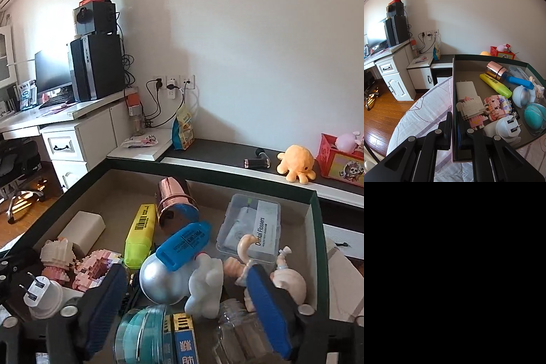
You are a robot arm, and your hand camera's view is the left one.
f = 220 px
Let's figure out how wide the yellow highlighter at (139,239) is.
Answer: Approx. 28mm
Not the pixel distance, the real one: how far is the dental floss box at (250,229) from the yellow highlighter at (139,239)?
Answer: Approx. 110mm
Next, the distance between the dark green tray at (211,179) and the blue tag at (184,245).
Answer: Approx. 114mm
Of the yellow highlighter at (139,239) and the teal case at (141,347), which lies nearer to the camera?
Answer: The teal case
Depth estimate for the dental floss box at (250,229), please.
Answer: Approx. 209mm
